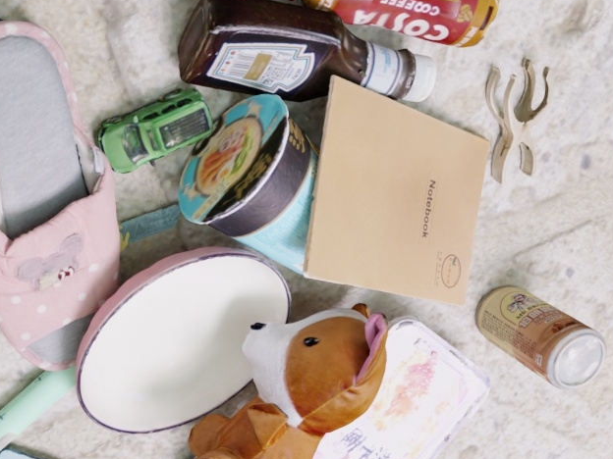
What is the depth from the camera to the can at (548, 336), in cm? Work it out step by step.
Edge pixels: (479, 301), (598, 370)
Physical span across the view ≈ 12.3 cm
Apparent span = √((598 - 479)² + (370 - 301)²) = 138 px
Focal length ≈ 900 px
Distance = focal length × physical span / apparent span = 900 × 12.3 / 138 = 80.2 cm
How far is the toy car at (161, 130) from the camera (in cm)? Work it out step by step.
Edge pixels: (103, 152), (208, 105)
Physical span across the view ≈ 8.7 cm
Apparent span = √((208 - 103)² + (152 - 105)²) = 115 px
Distance = focal length × physical span / apparent span = 900 × 8.7 / 115 = 68.1 cm
